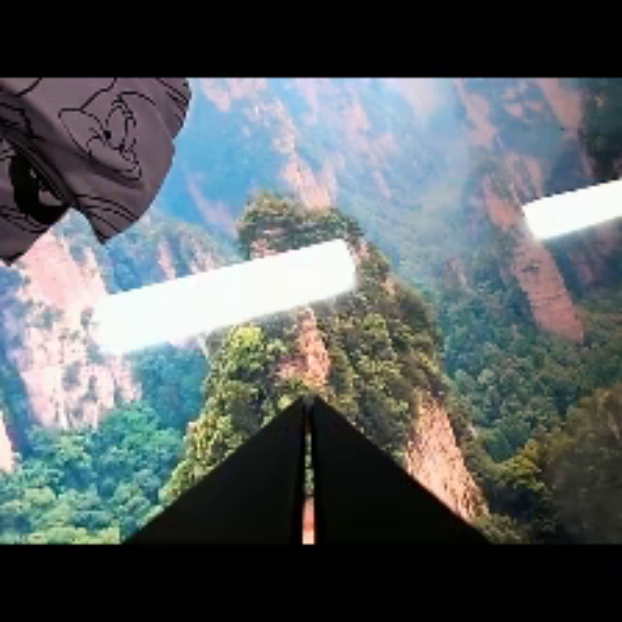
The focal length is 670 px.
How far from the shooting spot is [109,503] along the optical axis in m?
0.51

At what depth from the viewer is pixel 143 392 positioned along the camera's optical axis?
54.0cm

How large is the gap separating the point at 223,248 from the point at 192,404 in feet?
0.47

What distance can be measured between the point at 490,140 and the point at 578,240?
142mm

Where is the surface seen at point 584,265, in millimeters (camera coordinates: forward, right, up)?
(692, 306, 59)

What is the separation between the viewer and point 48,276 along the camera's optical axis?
55.1 centimetres

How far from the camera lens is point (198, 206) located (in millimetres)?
605

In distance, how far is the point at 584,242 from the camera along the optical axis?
70.2 cm

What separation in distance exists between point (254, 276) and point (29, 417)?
220 mm

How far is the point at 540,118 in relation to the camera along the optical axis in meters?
0.74

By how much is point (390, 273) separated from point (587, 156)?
0.29 m

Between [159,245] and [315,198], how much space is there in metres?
0.16

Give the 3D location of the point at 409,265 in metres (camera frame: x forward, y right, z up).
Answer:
(0.640, 0.115, 0.054)

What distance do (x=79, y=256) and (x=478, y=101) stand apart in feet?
1.50

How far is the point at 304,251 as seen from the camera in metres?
0.62

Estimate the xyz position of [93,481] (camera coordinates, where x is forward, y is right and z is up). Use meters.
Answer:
(0.510, -0.151, -0.123)

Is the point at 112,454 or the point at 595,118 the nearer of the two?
the point at 112,454

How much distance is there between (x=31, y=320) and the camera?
1.759ft

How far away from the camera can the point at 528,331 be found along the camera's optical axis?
0.65m
